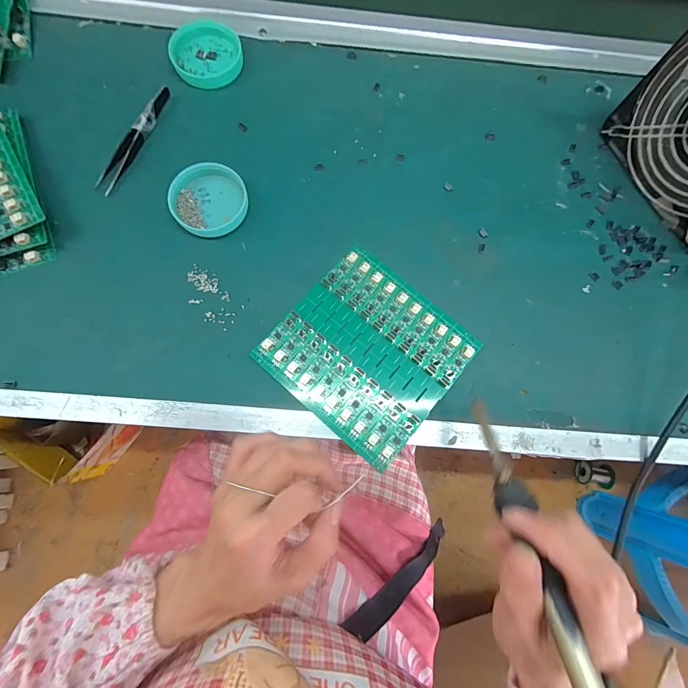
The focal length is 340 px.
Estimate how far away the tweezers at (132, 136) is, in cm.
31.3
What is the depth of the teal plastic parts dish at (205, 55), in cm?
33.9
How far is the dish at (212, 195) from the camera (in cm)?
30.3
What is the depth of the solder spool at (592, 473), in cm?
96.7
